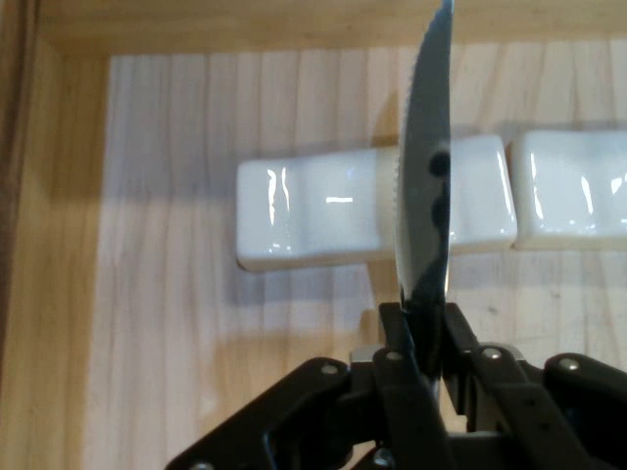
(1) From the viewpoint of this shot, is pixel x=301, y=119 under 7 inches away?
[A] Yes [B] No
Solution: B
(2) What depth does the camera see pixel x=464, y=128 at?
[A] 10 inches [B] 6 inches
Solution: A
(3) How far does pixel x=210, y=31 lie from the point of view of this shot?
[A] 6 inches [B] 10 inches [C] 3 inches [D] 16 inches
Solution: B
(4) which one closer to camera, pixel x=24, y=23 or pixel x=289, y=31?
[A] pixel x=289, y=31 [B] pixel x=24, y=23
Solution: B
